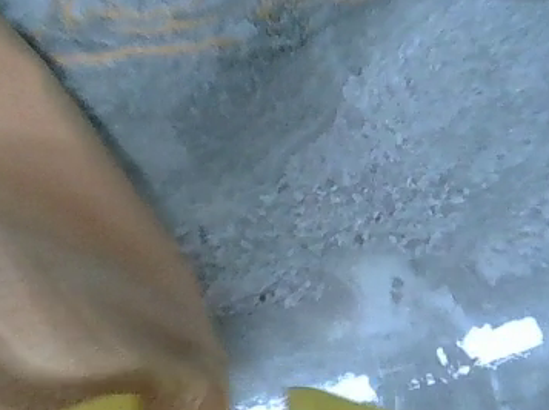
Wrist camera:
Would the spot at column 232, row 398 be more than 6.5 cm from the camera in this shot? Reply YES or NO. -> YES.
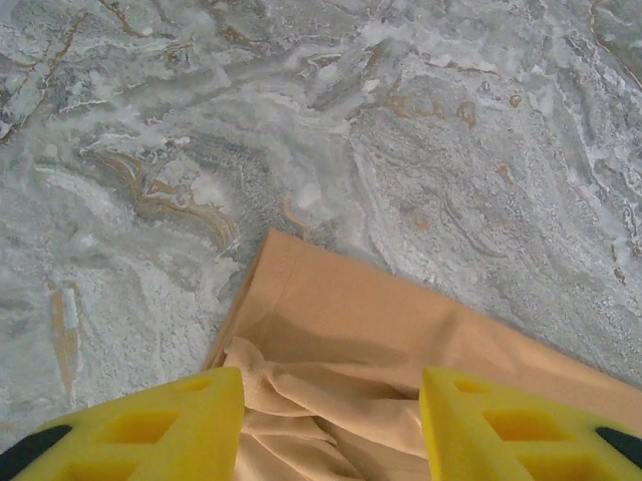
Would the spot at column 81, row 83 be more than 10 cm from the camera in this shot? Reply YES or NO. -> YES.
